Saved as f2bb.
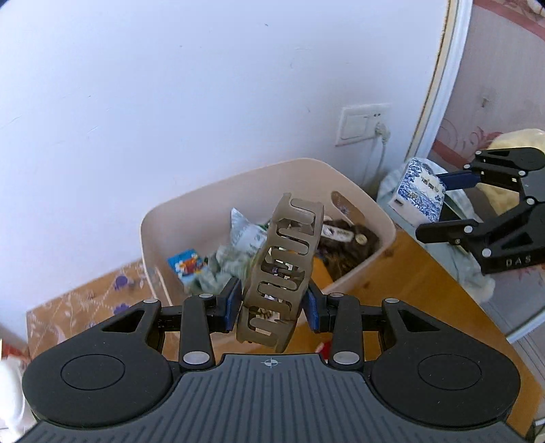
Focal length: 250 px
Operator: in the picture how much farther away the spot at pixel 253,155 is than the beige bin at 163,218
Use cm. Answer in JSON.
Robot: {"result_cm": 5.1}
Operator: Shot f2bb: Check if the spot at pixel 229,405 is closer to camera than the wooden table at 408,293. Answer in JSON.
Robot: {"result": true}
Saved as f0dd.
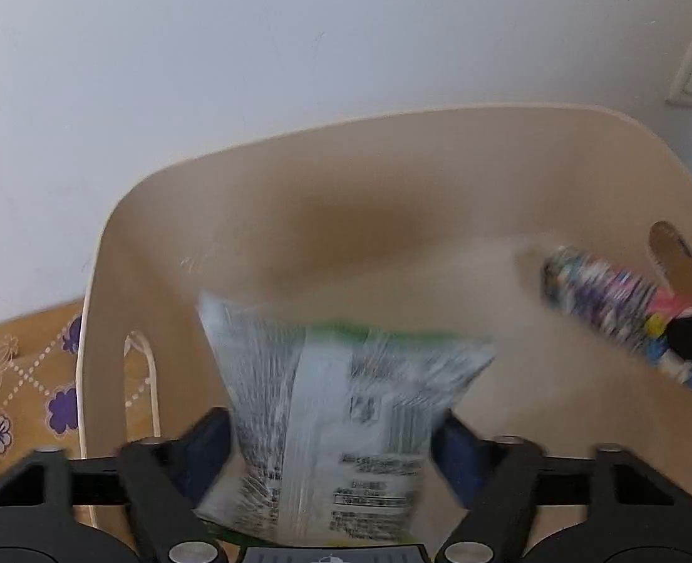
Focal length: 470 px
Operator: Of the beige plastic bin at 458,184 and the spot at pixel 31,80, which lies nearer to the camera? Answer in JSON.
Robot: {"result": "spot at pixel 31,80"}
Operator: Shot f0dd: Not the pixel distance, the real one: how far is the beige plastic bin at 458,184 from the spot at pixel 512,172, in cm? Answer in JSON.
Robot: {"result_cm": 3.5}
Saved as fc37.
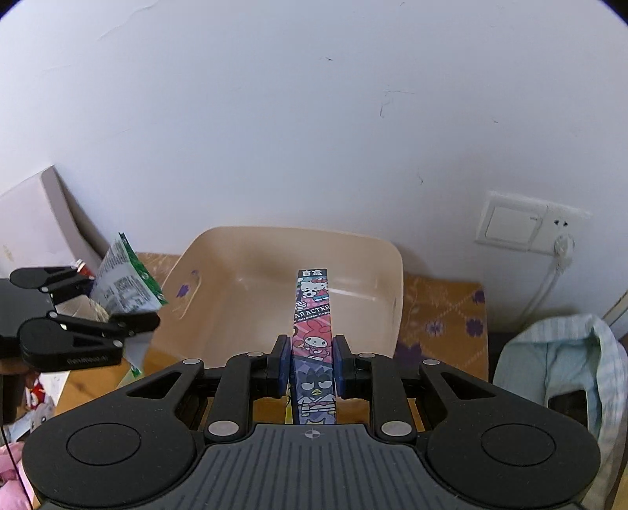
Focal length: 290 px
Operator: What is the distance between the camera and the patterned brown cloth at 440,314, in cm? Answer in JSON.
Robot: {"result_cm": 38.4}
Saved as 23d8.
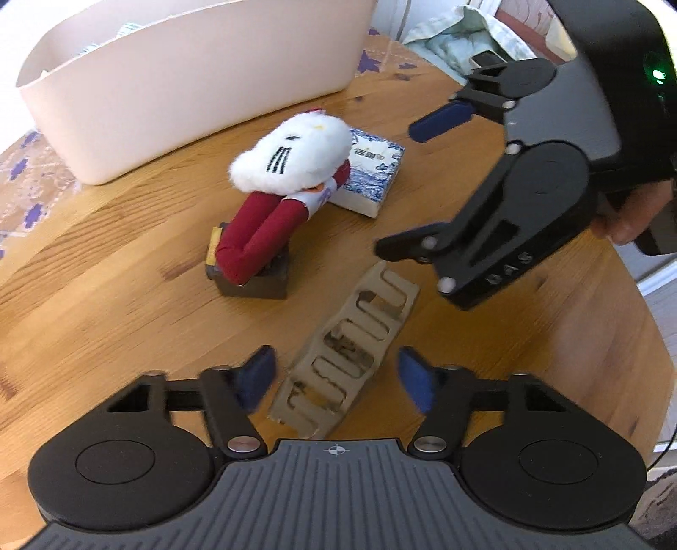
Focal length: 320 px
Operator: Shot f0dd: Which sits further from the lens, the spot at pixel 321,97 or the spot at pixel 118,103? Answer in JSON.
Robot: {"result": "spot at pixel 321,97"}
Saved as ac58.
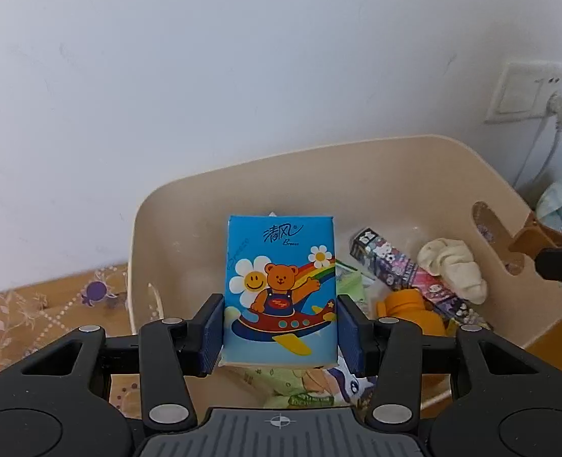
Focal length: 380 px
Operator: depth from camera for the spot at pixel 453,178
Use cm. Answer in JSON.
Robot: {"result_cm": 33.0}
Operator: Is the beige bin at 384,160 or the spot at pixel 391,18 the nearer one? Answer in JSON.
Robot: {"result": "spot at pixel 391,18"}
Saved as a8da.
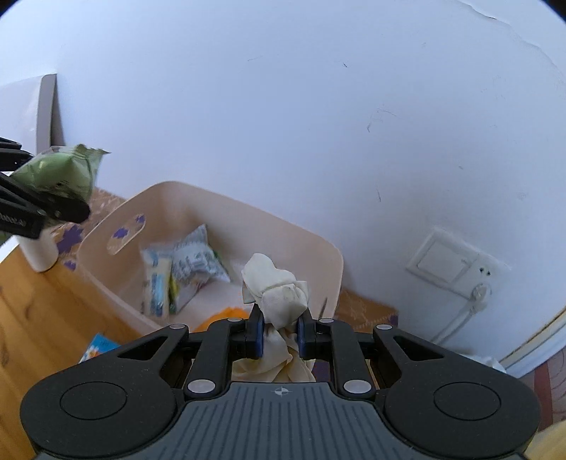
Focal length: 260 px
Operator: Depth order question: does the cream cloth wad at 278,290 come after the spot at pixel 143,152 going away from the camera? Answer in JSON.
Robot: {"result": false}
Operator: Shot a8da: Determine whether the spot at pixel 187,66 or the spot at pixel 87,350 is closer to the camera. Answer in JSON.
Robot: {"result": "spot at pixel 87,350"}
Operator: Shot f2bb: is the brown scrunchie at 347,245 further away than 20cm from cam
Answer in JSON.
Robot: {"result": true}
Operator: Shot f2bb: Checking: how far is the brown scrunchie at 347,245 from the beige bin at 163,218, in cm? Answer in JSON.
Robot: {"result_cm": 26.1}
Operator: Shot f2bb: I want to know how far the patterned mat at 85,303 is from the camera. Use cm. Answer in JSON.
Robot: {"result_cm": 30.9}
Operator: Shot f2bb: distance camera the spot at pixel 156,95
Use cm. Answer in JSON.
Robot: {"result_cm": 25.1}
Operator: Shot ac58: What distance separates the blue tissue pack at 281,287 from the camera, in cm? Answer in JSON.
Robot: {"result_cm": 13.1}
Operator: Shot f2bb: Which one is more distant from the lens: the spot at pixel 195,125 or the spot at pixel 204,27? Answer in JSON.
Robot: {"result": "spot at pixel 195,125"}
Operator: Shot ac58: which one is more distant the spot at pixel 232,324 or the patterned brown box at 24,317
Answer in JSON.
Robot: {"result": "patterned brown box at 24,317"}
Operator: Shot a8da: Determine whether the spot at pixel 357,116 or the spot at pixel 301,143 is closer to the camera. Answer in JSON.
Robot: {"result": "spot at pixel 357,116"}
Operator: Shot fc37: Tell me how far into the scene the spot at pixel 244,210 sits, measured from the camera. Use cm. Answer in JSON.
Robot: {"result_cm": 43.1}
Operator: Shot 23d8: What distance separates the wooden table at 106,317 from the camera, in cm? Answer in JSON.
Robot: {"result_cm": 16.2}
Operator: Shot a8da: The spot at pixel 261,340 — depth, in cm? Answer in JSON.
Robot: {"result_cm": 9.4}
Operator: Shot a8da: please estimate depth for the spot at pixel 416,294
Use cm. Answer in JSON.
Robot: {"result_cm": 34.1}
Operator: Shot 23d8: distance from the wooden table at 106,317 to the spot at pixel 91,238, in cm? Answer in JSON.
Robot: {"result_cm": 6.9}
